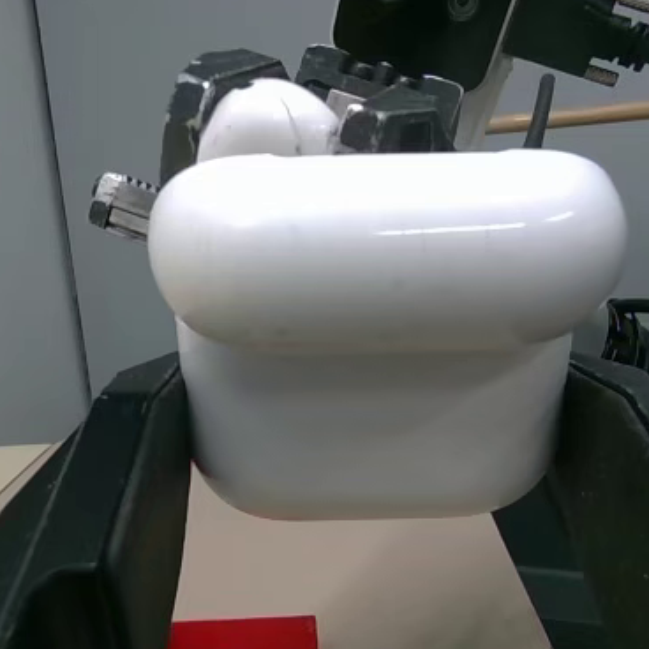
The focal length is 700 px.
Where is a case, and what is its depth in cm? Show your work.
Location: (392, 339)
Opposite edges: (178, 338), (569, 333)
Apparent span = sqrt((569 - 178)^2 + (338 - 333)^2) = 391 px
Physical span ≈ 4.5 cm
Depth = focal length * physical span / apparent span = 700 * 4.5 / 391 = 8.1 cm
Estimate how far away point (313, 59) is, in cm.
14.4
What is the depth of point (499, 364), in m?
0.081
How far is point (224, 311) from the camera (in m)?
0.072
